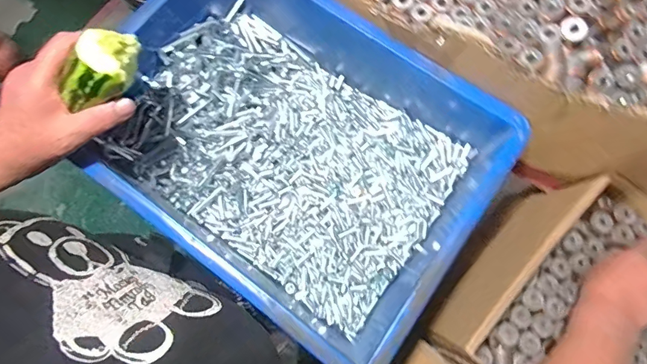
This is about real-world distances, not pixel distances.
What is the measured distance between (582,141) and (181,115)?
0.429m

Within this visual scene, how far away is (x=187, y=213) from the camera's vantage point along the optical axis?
49.2 cm

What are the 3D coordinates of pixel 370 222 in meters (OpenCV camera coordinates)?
(0.055, 0.046, 0.496)

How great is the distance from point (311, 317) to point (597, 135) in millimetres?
339

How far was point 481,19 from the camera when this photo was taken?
426mm

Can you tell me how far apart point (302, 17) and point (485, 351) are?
0.482 meters

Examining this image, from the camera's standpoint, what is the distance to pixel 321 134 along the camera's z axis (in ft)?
1.738

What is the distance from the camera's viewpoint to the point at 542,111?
0.387 m

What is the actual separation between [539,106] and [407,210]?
0.594ft

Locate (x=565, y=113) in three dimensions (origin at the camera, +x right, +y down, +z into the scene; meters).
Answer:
(0.217, -0.062, 0.371)

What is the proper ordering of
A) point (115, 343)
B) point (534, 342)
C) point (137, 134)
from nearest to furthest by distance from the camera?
point (115, 343)
point (137, 134)
point (534, 342)

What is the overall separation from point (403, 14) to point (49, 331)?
0.404 meters

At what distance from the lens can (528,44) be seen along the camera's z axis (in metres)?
0.403

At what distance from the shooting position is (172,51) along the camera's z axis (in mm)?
478

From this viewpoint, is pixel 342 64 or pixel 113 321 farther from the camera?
pixel 342 64

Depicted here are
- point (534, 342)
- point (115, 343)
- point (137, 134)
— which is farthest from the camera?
point (534, 342)

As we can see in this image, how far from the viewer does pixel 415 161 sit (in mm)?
500

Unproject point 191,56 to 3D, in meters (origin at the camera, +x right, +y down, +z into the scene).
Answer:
(-0.158, -0.150, 0.492)

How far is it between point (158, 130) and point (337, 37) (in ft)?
0.835

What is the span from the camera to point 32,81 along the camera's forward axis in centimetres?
33.8

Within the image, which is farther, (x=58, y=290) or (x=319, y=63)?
(x=319, y=63)

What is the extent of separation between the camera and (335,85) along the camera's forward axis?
1.789 feet
